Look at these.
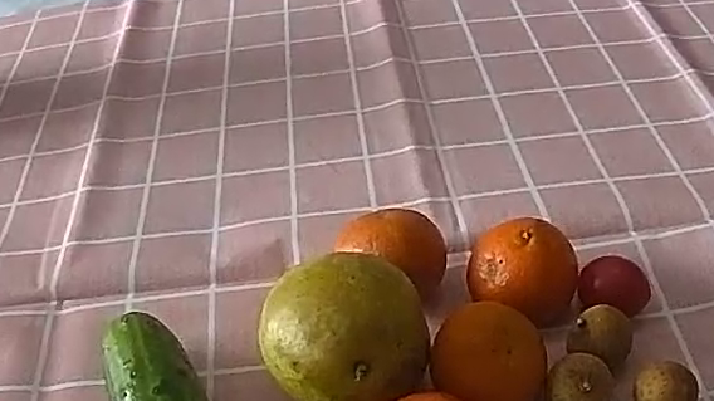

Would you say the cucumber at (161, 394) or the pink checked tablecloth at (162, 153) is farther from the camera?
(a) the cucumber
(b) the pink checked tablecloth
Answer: b
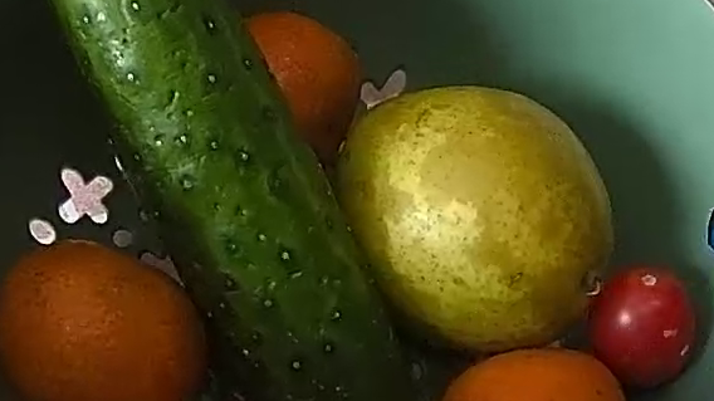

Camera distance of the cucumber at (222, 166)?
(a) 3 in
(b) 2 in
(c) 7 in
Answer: c
